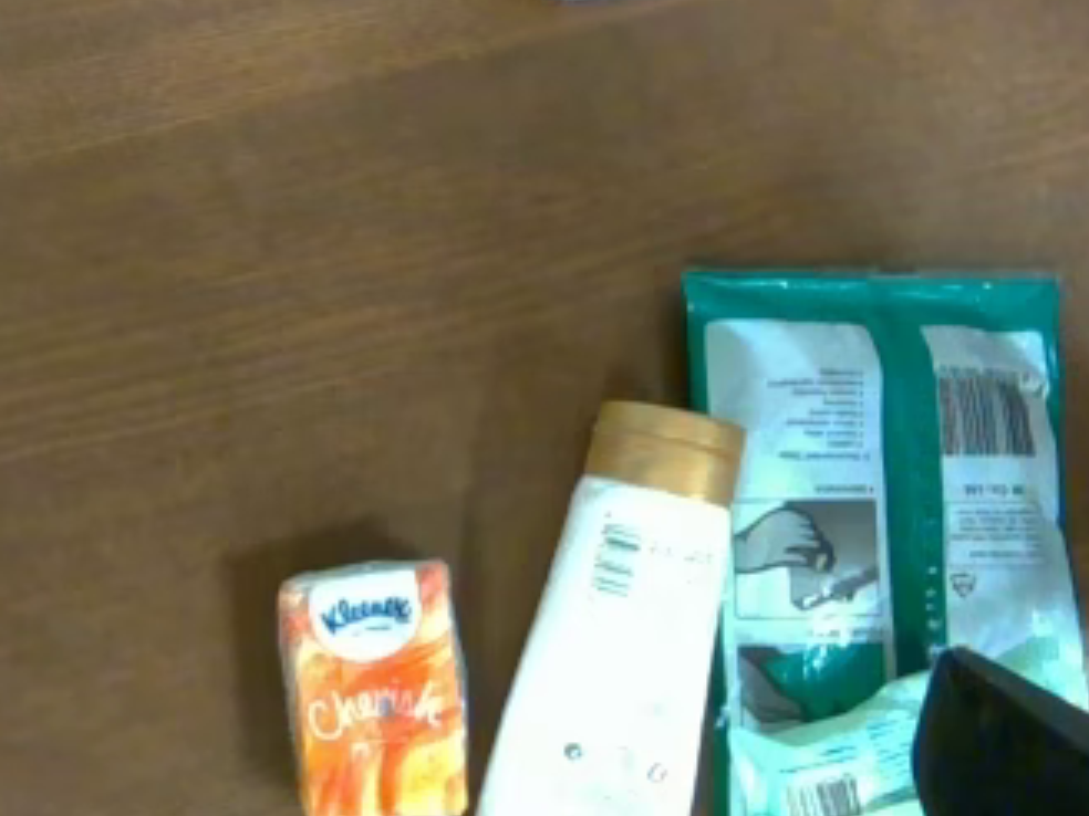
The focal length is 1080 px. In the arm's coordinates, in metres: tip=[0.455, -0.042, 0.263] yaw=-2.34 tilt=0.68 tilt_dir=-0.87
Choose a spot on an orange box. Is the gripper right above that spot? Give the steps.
Orange box: at (370, 648)
Spot straight below the gripper: (327, 619)
Gap right in the image ≈ 0.013 m
Gap up in the image ≈ -0.009 m
Image right, in the arm's axes = (cos(yaw), sin(yaw)) = (cos(-2.34), sin(-2.34)) = (-0.696, -0.718)
Image up, in the arm's axes = (-sin(yaw), cos(yaw)) = (0.718, -0.696)
Move = gap right × image right + gap up × image up = 0.013 × (-0.696, -0.718) + (-0.009) × (0.718, -0.696) = (-0.016, -0.003) m
Goal = tip + move = (0.455, -0.042) + (-0.016, -0.003) = (0.439, -0.045) m
Distance to move = √((-0.016)² + (-0.003)²) = 0.016 m
Lined up (within 0.02 m)? 0.016 < 0.02, so yes
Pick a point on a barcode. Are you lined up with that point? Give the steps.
Barcode: at (974, 393)
Spot straight below the gripper: (327, 619)
Gap right in the image ≈ 0.226 m
Gap up in the image ≈ 0.077 m
Image right, in the arm's axes = (cos(yaw), sin(yaw)) = (cos(-2.34), sin(-2.34)) = (-0.696, -0.718)
Image up, in the arm's axes = (-sin(yaw), cos(yaw)) = (0.718, -0.696)
Move = gap right × image right + gap up × image up = 0.226 × (-0.696, -0.718) + 0.077 × (0.718, -0.696) = (-0.102, -0.216) m
Goal = tip + move = (0.455, -0.042) + (-0.102, -0.216) = (0.353, -0.258) m
Distance to move = √((-0.102)² + (-0.216)²) = 0.239 m
Lined up (within 0.02 m)? 0.239 ≥ 0.02, so no
